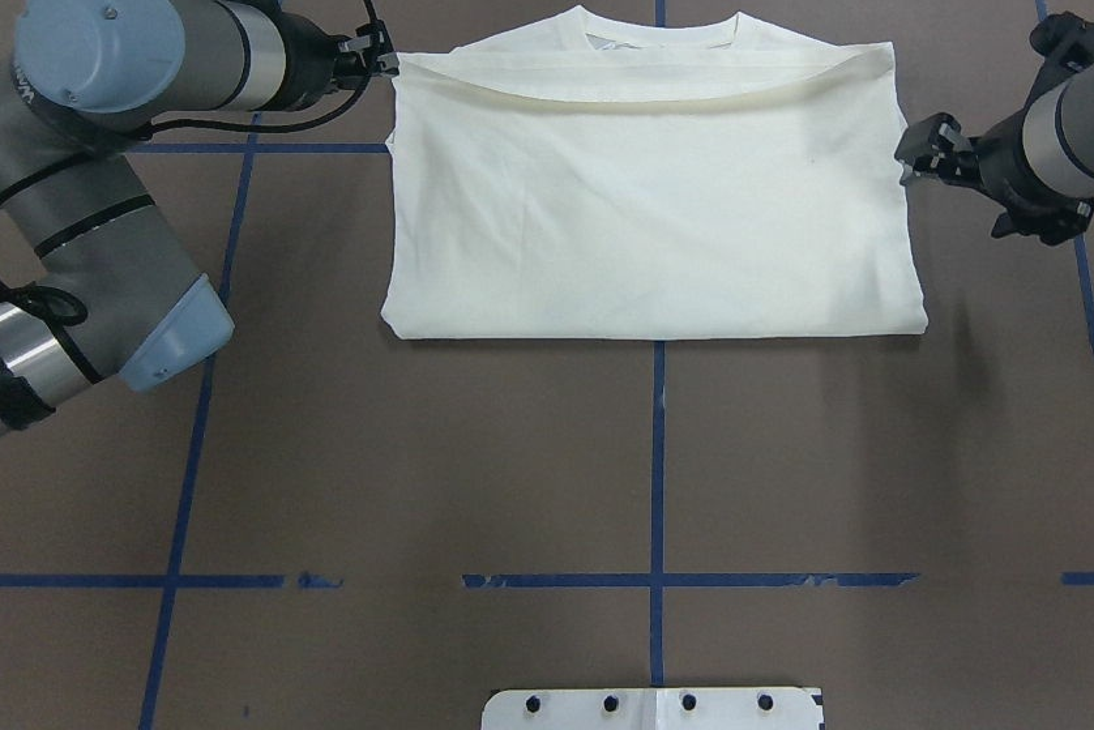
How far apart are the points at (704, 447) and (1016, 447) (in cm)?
27.3
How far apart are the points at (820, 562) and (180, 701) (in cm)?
52.1
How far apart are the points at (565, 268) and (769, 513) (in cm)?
28.4
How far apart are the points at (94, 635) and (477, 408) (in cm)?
34.6
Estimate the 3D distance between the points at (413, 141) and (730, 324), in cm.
35.3
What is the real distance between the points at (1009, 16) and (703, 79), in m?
0.34
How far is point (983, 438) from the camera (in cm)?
80.2
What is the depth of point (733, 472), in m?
0.79
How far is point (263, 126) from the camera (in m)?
0.90
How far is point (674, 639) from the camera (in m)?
0.74
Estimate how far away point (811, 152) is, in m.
0.89
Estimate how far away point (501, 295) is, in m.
0.82
